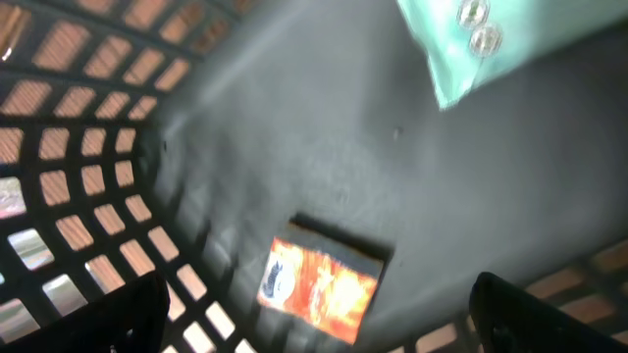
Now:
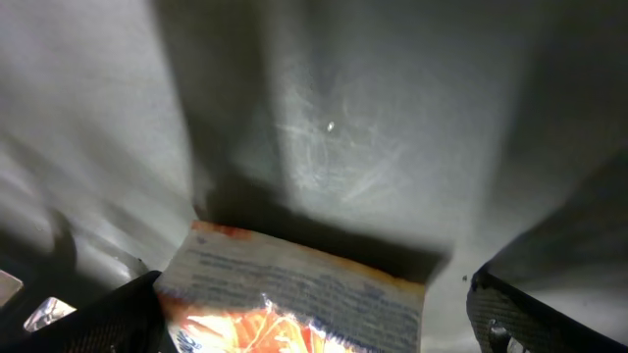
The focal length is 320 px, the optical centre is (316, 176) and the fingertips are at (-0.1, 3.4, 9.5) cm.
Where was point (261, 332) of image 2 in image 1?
[312, 265]
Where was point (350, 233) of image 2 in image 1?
[352, 237]
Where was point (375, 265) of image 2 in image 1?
[362, 250]
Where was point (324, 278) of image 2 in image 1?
[341, 249]
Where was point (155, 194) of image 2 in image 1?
[265, 216]
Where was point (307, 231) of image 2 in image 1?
[335, 234]
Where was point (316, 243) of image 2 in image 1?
[338, 239]
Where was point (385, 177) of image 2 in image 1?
[369, 208]
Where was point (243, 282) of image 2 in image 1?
[309, 242]
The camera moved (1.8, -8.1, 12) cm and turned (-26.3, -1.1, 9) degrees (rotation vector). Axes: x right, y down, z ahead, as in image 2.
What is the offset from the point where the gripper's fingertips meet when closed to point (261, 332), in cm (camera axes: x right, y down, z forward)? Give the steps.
In image 1: (312, 265)
Lens distortion: small
Without the rotation = (312, 265) rotated by (26.3, 1.1, -9) degrees = (320, 115)
Shift in y = 115 − 332 = -217 px
Pixels from centre = 115 − 176 = -61 px
Depth = (focal length × move down − pixels from centre × move ahead) ÷ shift = (320 × (-8.1) − (-61) × 12) ÷ (-217) = (-2592 − (-732)) ÷ (-217) = -1860 ÷ (-217) = 8.6 cm
Right of the camera = (x − centre x) × depth ÷ focal length = (261 − 316) × 8.6 ÷ 320 = -1.5 cm
Down from the camera = (y − centre y) × depth ÷ focal length = (332 − 176) × 8.6 ÷ 320 = 4.2 cm
Offset = (right, down, depth) − fingertips = (-1.5, 4.2, 8.6) − (-0.1, 3.4, 9.5) = (-1.4, 0.8, -0.9) cm
Between the fingers? yes
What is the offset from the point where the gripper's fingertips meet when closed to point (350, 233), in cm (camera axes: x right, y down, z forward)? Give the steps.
In image 1: (352, 237)
Lens distortion: small
Without the rotation = (352, 237) rotated by (26.3, 1.1, -9) degrees = (357, 81)
Shift in y = 81 − 233 = -152 px
Pixels from centre = 81 − 176 = -95 px
Depth = (focal length × move down − pixels from centre × move ahead) ÷ shift = (320 × (-8.1) − (-95) × 12) ÷ (-152) = (-2592 − (-1140)) ÷ (-152) = -1452 ÷ (-152) = 9.6 cm
Right of the camera = (x − centre x) × depth ÷ focal length = (350 − 316) × 9.6 ÷ 320 = 1.0 cm
Down from the camera = (y − centre y) × depth ÷ focal length = (233 − 176) × 9.6 ÷ 320 = 1.7 cm
Offset = (right, down, depth) − fingertips = (1.0, 1.7, 9.6) − (-0.1, 3.4, 9.5) = (1.1, -1.7, 0.1) cm
Between the fingers? maybe
